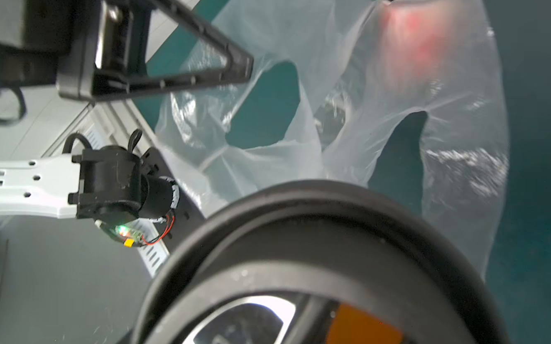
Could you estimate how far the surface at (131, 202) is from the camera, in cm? 38.2
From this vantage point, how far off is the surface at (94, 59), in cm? 13.4
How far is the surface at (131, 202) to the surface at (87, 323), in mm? 278
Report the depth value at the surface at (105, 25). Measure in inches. 5.2
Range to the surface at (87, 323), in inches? 20.8
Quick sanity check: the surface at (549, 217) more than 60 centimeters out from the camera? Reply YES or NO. NO
